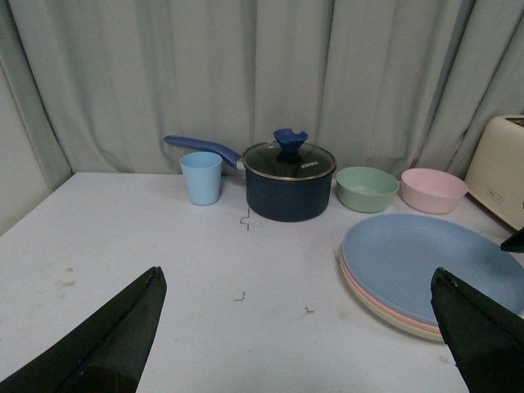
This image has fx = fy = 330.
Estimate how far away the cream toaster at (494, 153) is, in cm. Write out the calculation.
Physical size ≈ 18.1 cm
Edges: (494, 118), (494, 214)
Size in pixels = 214 - 118 = 96 px
Distance = focal length × physical size / size in pixels = 330 × 18.1 / 96 = 62.2 cm
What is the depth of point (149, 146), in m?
0.676
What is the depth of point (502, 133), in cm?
58.3
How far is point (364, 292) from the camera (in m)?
0.396
